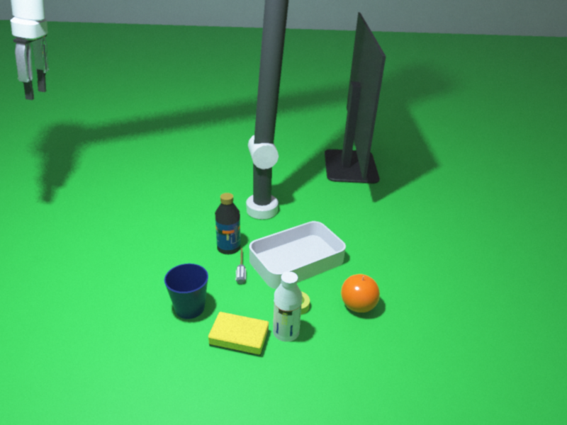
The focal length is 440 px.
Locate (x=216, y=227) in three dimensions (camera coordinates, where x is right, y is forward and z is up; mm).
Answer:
(-161, 1066, -37)

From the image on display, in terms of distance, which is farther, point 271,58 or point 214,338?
point 271,58

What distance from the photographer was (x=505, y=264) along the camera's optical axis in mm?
1104

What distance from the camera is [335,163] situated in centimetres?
149.0

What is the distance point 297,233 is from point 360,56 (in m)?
0.622

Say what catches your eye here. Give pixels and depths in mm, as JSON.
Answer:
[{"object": "cup", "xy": [187, 282], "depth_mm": 948}, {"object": "bottle", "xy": [287, 308], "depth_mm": 828}, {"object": "screwdriver", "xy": [241, 271], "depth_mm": 1015}, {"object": "monitor", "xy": [359, 112], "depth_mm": 1334}]

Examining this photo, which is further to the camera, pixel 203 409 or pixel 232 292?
pixel 232 292

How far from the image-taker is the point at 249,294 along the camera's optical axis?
98.5cm

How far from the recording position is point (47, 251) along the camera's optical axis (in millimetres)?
1078

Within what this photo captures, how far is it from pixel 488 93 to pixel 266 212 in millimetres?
1558

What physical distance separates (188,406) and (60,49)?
7.998 ft

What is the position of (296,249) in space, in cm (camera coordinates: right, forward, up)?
(3.3, 111.6, -9.4)

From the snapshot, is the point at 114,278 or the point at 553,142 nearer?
the point at 114,278

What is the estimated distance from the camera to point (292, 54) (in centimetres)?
264.5

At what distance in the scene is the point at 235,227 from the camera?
1058 millimetres

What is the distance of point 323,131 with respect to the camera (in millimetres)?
1732

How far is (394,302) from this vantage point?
98.1 cm

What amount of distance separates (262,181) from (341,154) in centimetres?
43.3
